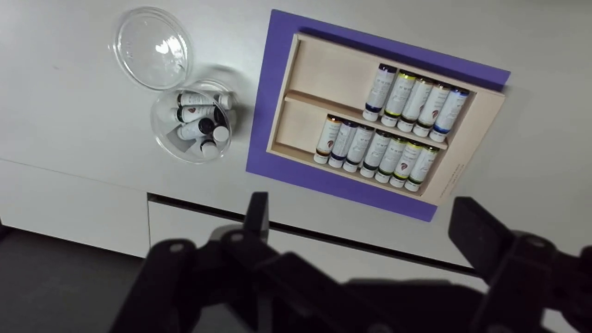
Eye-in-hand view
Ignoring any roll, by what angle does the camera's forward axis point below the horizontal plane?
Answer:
60°
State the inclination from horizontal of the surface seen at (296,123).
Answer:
2°
